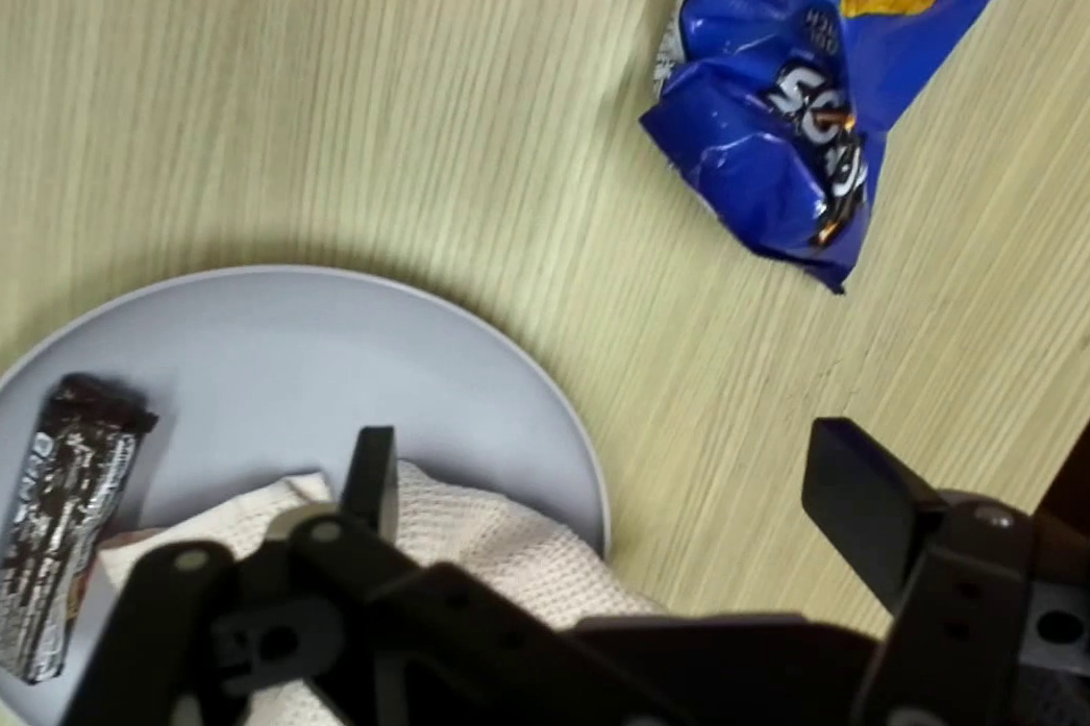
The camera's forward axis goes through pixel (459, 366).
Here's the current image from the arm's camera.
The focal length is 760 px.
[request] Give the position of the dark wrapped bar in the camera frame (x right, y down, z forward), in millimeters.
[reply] [-142, 55, 271]
